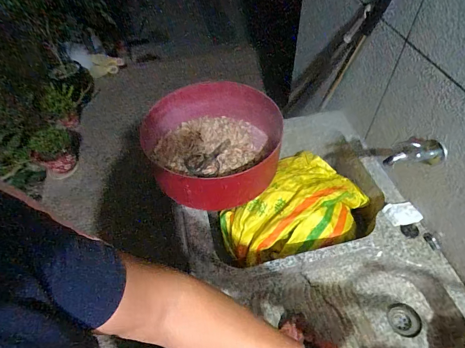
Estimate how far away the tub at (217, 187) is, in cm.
80.2
